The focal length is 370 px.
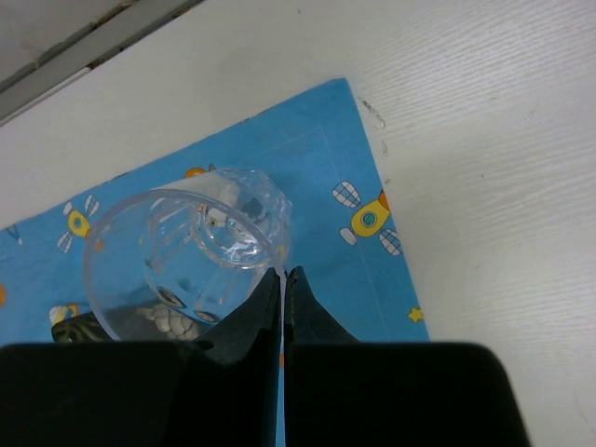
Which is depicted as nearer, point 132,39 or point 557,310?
point 557,310

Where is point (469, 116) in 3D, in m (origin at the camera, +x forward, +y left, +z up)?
(0.239, -0.111, 0.072)

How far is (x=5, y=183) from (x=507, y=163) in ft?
1.556

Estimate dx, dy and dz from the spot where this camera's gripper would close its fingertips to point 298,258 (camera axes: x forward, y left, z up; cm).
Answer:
(14.9, -0.4, -0.7)

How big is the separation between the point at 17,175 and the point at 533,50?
46.8 cm

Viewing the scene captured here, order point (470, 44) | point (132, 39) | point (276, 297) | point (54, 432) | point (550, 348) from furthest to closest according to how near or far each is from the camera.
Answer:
point (132, 39)
point (550, 348)
point (470, 44)
point (276, 297)
point (54, 432)

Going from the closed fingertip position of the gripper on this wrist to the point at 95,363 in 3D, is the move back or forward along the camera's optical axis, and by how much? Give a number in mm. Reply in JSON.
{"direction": "back", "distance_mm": 117}

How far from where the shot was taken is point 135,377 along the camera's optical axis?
3.2 centimetres

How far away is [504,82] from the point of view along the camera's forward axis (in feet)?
0.751

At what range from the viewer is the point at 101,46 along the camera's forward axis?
31.6 centimetres

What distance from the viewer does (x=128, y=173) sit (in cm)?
33.3

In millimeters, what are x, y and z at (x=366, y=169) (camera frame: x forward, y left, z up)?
(267, -48, 41)

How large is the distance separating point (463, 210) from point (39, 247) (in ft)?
1.364

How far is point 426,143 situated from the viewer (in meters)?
0.251

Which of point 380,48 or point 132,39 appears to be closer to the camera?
point 380,48

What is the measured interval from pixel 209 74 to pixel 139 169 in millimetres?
108

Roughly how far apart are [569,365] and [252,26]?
13.07 inches

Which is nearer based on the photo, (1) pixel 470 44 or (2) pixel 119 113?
(1) pixel 470 44

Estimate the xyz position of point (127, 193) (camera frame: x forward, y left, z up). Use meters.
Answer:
(0.338, 0.159, 0.030)

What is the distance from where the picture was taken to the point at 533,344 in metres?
0.258

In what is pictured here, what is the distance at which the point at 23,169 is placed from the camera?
37.5 centimetres

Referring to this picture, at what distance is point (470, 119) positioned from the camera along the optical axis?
239mm

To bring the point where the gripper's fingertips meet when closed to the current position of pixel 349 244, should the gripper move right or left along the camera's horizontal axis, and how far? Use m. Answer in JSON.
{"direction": "right", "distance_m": 0.043}

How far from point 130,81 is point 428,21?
0.242 meters

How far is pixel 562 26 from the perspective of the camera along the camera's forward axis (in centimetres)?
21.4

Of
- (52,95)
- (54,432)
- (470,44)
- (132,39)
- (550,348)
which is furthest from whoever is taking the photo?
(52,95)

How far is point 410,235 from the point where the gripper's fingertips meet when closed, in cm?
14.6
